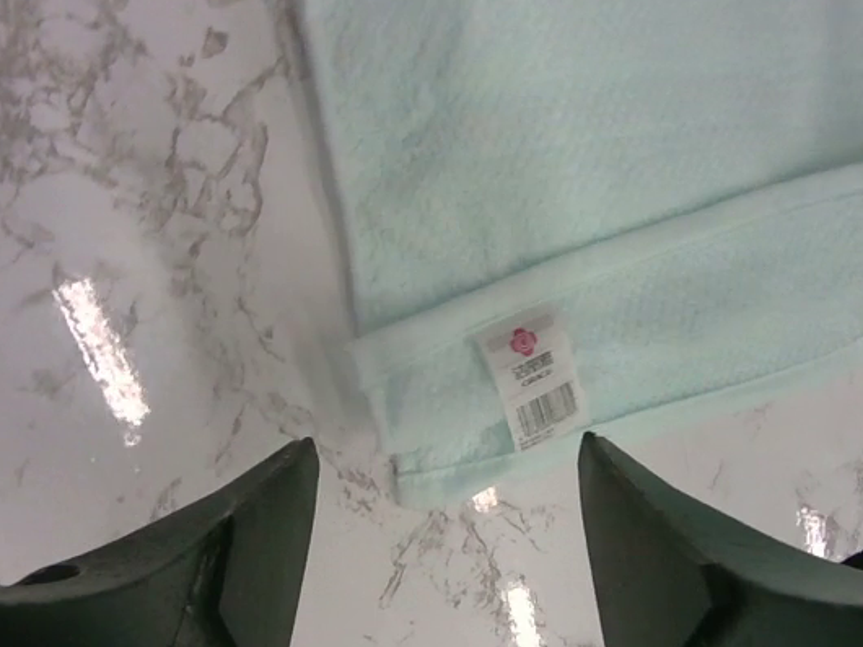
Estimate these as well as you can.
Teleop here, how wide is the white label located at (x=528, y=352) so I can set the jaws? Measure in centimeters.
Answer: 3.1 centimetres
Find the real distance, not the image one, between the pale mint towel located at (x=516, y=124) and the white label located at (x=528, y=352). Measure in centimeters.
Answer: 7.9 centimetres
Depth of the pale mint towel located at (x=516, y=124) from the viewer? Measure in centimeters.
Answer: 21.5 centimetres
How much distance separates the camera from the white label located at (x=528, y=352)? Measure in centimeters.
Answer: 23.4 centimetres
